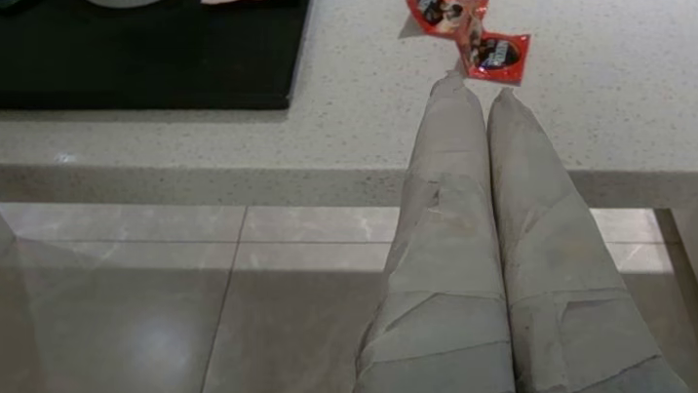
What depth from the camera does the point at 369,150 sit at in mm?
411

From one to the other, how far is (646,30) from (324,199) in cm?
30.0

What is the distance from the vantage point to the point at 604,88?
441mm

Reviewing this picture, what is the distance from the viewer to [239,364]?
4.397 ft

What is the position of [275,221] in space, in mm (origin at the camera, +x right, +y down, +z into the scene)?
(-171, 58, 1553)

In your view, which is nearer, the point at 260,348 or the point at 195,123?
the point at 195,123

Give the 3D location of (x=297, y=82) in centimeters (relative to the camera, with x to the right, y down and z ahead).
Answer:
(-3.6, -8.3, 46.3)

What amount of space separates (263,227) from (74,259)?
418mm

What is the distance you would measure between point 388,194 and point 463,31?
15.5cm

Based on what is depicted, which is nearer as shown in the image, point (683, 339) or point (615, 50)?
point (615, 50)

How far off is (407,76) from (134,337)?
111.5cm

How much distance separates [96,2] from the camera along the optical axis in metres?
0.538

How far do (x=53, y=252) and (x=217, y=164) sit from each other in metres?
1.261

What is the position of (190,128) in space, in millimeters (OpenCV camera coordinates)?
(-104, -46, 437)

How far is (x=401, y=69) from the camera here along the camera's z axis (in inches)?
18.20

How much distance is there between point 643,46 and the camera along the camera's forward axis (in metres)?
0.473

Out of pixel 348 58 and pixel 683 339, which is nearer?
pixel 348 58

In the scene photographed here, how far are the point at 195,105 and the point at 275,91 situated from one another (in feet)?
0.179

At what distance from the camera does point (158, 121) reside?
1.455 ft

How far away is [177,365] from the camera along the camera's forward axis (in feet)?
4.416

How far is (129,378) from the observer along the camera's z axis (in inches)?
52.54
